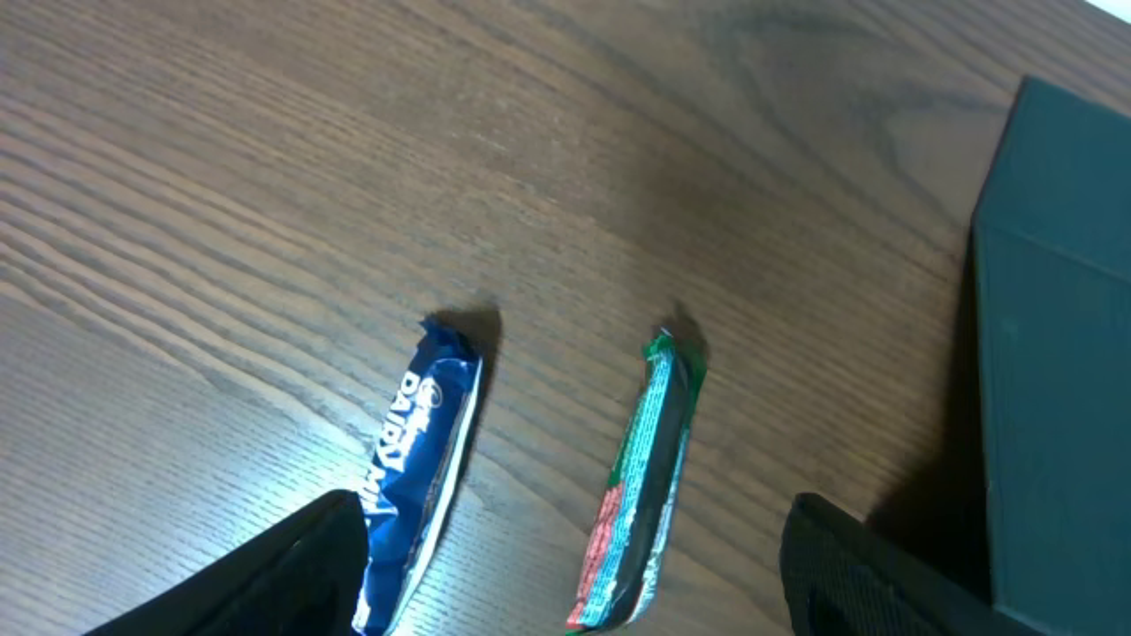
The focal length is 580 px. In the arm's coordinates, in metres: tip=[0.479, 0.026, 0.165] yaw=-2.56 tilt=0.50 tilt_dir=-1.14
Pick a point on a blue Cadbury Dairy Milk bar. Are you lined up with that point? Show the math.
Blue Cadbury Dairy Milk bar: at (407, 492)
Spot straight below the gripper: (536, 405)
Error right in the picture ≈ -0.054 m
Error up in the picture ≈ -0.034 m
Picture right, in the arm's axes = (cos(yaw), sin(yaw)) = (cos(-2.56), sin(-2.56)) = (-0.836, -0.549)
Picture up, in the arm's axes = (-sin(yaw), cos(yaw)) = (0.549, -0.836)
Move = error right * picture right + error up * picture up = -0.054 * (-0.836, -0.549) + (-0.034) * (0.549, -0.836) = (0.026, 0.058) m
New position = tip + move = (0.479, 0.026) + (0.026, 0.058) = (0.505, 0.084) m
Distance to move = sqrt(0.026^2 + 0.058^2) = 0.064 m
Lined up (within 0.02 m)? 0.064 >= 0.02, so no
